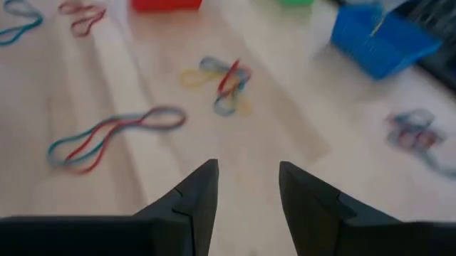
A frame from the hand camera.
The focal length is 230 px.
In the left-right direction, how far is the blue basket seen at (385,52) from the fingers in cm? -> right by 23.9
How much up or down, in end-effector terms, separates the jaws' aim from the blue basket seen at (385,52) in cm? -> up by 4.2
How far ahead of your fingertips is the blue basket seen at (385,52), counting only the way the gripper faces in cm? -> 29.1
